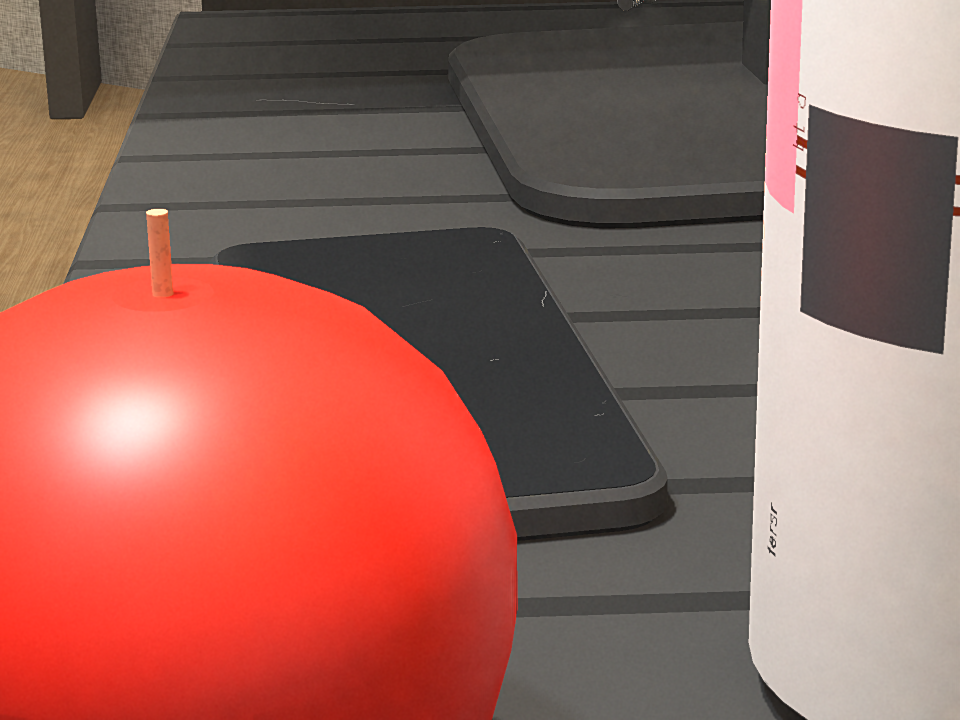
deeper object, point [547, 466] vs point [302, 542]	point [547, 466]
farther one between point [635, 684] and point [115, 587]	point [635, 684]
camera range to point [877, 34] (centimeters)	26.0
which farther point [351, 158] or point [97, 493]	point [351, 158]
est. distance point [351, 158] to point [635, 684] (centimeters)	28.4
